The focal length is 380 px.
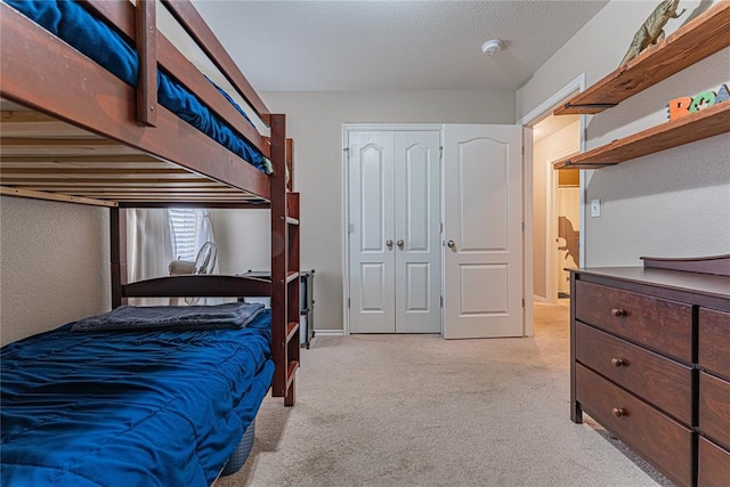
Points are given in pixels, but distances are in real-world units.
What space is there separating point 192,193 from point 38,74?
138 cm

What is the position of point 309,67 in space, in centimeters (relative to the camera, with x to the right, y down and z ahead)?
(-48, -151, 328)

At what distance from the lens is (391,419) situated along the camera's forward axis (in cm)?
200

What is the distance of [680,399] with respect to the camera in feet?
4.20

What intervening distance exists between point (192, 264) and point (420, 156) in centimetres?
234

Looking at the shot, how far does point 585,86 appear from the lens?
8.52 feet

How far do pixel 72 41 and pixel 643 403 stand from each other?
1991 millimetres

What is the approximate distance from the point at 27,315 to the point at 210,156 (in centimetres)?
131

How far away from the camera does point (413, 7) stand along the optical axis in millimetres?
2408

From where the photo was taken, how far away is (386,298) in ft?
12.5

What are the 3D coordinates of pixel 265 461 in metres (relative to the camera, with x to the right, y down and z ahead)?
(-0.43, 0.93, 1.63)

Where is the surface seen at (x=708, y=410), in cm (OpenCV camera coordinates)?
(107, 52, 118)

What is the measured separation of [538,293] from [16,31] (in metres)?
6.05

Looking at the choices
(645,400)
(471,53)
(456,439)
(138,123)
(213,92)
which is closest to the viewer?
(138,123)

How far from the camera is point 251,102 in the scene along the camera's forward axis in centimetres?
160

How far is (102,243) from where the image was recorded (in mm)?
2170

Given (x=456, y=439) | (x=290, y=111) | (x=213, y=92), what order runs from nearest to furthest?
(x=213, y=92), (x=456, y=439), (x=290, y=111)

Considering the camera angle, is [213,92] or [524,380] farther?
[524,380]

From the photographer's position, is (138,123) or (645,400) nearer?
(138,123)

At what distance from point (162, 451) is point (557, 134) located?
560 centimetres

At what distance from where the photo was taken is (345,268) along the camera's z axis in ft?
12.4

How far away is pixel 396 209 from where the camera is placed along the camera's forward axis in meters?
3.79
